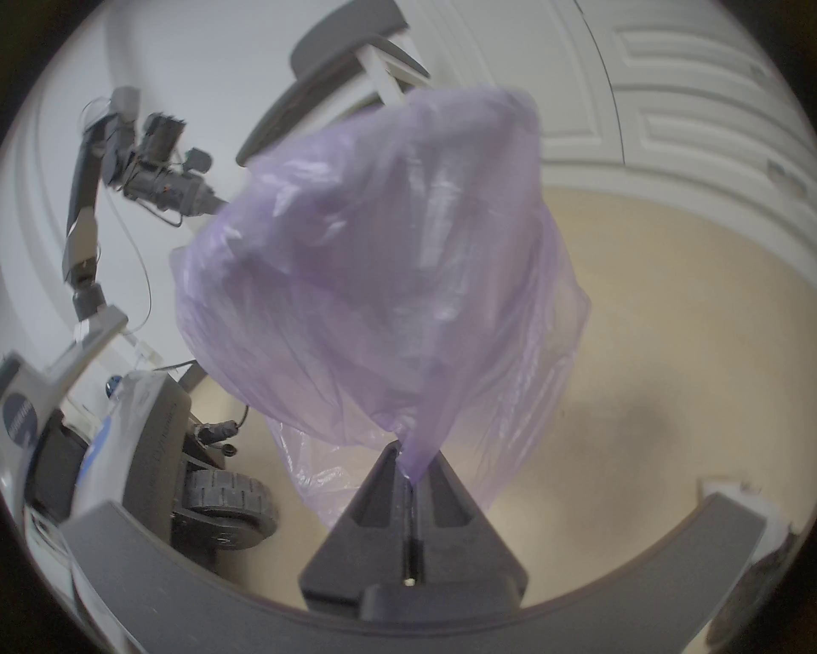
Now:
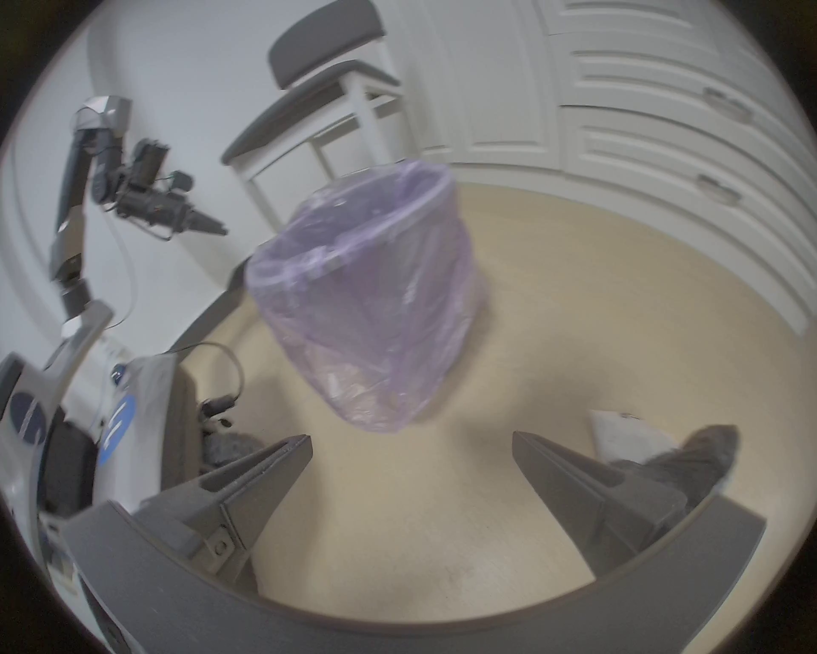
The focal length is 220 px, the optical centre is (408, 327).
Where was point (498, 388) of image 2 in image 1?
[575, 450]
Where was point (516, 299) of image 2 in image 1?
[594, 317]
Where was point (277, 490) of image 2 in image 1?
on the gripper
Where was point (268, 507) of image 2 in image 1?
on the gripper
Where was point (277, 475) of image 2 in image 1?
on the gripper
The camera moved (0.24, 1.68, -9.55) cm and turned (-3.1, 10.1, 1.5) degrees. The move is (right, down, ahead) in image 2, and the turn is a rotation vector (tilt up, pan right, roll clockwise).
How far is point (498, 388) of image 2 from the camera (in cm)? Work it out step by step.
Same point in image 1: (575, 450)
Lens distortion: too large to triangulate
Estimated depth ≈ 28.0 cm
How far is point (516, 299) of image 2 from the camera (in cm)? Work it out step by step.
Same point in image 1: (594, 317)
Lens distortion: too large to triangulate
Estimated depth ≈ 36.0 cm
